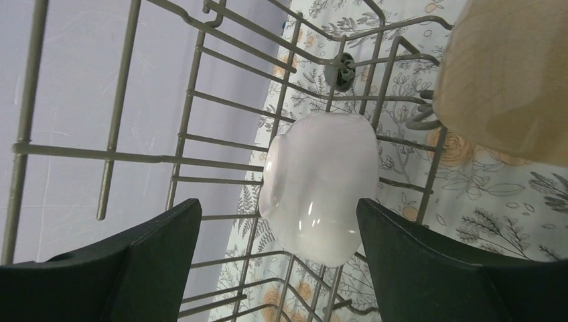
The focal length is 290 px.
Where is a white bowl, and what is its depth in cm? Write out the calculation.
Pixel: (322, 157)
Edge pixels: (307, 258), (331, 113)
Apparent span = √((331 − 307)² + (258 − 113)²) = 147 px
True span ≈ 9.4 cm
Distance = focal length × true span / apparent span = 290 × 9.4 / 147 = 18.5 cm
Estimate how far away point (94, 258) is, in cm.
6.8
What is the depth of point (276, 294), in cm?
34.1
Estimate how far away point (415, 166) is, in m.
0.24
